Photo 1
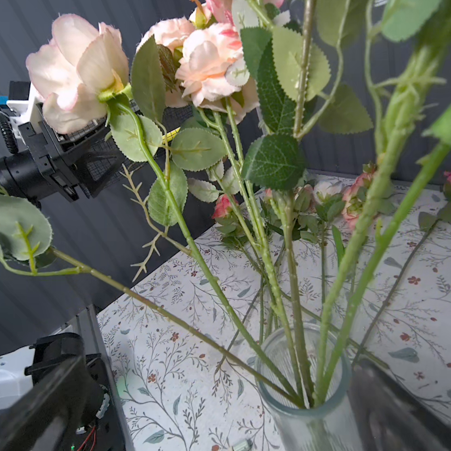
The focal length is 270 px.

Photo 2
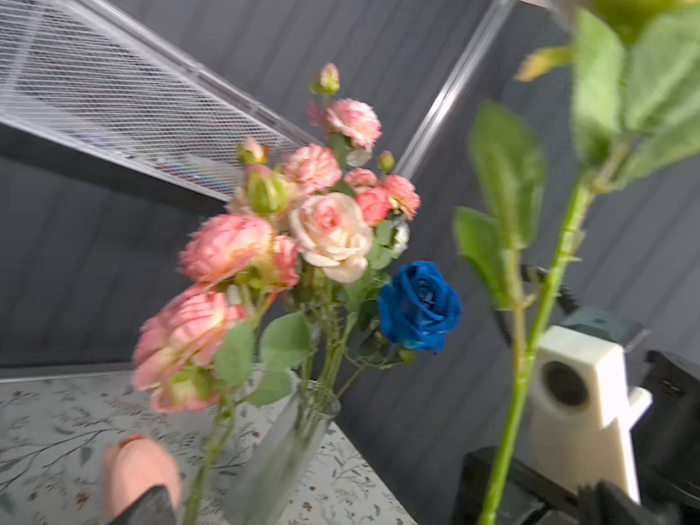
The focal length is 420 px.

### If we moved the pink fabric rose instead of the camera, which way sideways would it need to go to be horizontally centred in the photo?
Right

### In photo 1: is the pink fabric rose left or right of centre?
Left

